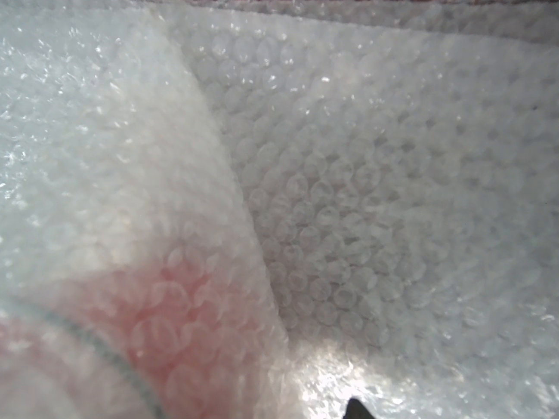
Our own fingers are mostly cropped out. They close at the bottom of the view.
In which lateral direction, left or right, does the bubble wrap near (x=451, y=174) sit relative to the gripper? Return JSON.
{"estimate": "right"}
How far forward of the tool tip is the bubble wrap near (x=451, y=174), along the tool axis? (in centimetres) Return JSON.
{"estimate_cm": 4.9}
